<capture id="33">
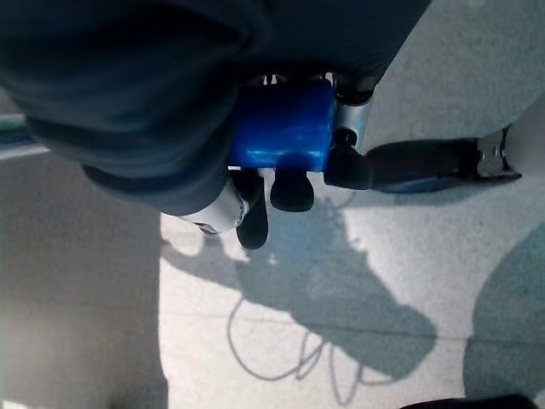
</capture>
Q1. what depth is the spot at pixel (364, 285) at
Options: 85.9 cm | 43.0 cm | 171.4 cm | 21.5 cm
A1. 43.0 cm

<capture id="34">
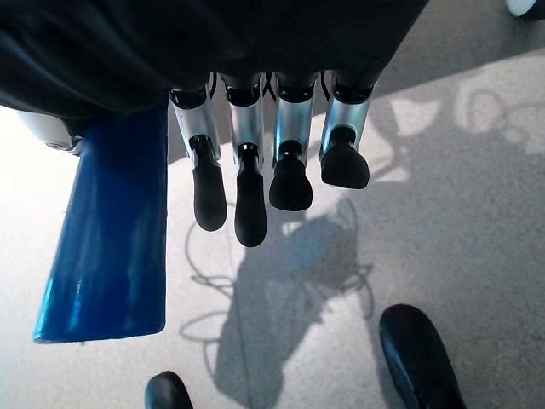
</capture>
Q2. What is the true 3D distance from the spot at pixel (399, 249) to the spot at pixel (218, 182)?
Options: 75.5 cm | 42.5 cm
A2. 42.5 cm

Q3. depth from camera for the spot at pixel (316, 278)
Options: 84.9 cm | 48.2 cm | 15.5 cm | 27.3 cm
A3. 48.2 cm

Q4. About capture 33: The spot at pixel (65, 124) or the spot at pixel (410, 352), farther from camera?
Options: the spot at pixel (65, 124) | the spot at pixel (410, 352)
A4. the spot at pixel (410, 352)

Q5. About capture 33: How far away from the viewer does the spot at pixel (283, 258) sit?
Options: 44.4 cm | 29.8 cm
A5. 44.4 cm

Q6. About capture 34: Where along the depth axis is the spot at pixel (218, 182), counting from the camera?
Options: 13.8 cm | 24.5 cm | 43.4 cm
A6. 13.8 cm

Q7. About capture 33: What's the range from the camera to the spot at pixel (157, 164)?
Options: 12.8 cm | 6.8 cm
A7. 6.8 cm

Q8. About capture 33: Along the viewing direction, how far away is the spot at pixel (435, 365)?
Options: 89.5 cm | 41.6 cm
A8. 41.6 cm

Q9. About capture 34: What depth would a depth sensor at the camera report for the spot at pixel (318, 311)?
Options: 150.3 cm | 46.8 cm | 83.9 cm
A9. 46.8 cm

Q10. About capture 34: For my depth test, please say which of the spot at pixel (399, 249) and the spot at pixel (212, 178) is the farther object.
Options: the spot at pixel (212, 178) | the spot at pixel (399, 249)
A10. the spot at pixel (399, 249)

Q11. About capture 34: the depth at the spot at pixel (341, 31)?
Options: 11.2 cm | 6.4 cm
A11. 6.4 cm

